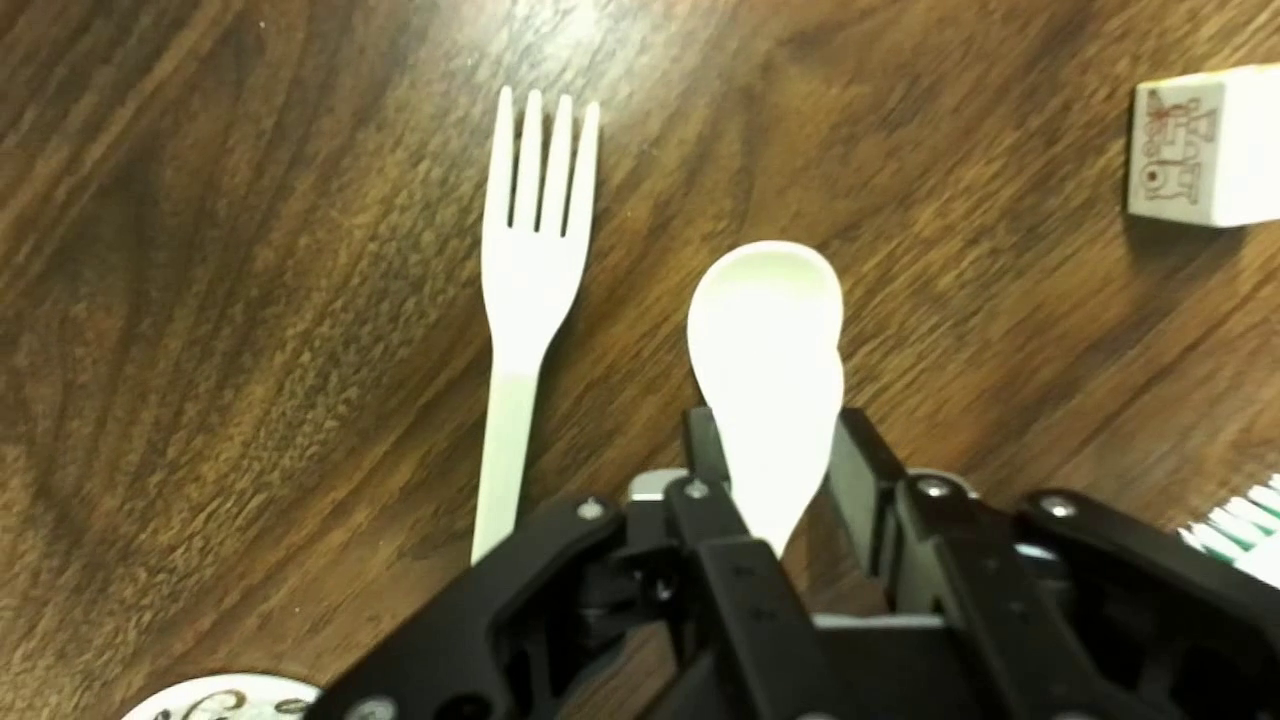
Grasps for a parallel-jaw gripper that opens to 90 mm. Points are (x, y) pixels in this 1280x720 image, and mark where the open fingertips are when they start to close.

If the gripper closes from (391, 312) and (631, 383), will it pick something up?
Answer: Yes

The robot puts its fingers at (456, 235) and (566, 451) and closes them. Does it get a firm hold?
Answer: No

